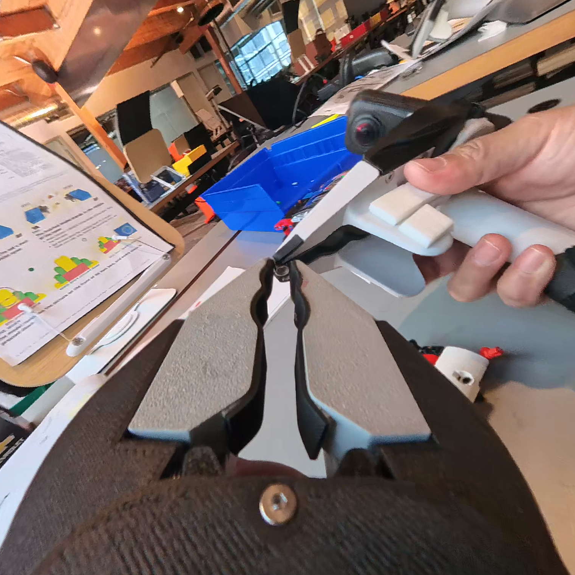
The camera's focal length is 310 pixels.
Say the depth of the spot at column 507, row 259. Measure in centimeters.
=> Around 15.7 centimeters
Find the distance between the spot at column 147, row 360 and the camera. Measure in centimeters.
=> Around 8.0 centimeters
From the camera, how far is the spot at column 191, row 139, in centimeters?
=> Around 427.1 centimeters
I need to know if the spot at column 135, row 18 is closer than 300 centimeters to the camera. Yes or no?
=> No
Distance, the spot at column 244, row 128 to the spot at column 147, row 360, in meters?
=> Around 4.203 meters
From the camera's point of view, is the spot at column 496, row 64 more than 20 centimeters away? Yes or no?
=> Yes
